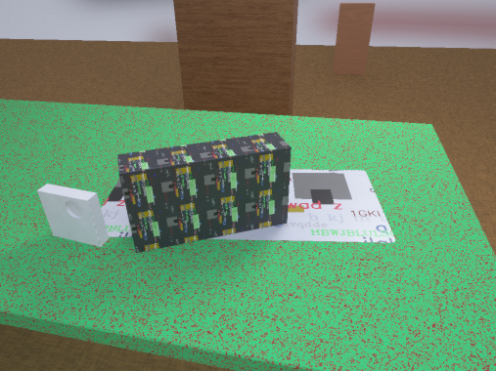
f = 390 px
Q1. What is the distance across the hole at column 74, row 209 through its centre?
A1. Roughly 0.029 m.

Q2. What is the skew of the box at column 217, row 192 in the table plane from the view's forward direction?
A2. Roughly 73 degrees.

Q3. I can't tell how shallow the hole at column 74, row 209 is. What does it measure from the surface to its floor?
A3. Roughly 0.004 m.

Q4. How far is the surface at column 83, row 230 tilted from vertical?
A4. Roughly 0 degrees.

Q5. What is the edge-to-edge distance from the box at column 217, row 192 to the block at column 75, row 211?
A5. Roughly 0.038 m.

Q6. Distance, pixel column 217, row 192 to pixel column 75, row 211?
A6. Roughly 0.206 m.

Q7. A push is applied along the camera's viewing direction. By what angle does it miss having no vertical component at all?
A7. Roughly 31 degrees.

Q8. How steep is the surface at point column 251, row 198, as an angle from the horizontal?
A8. Roughly 90 degrees.

